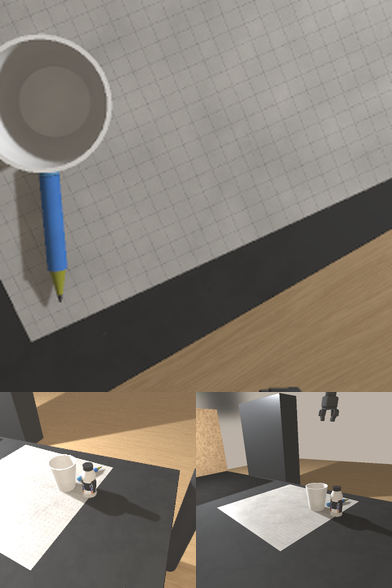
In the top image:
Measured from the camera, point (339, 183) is 0.517 meters away.
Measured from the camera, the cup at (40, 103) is 0.465 meters away.
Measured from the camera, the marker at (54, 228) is 0.472 meters away.
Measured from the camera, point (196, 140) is 0.492 meters away.
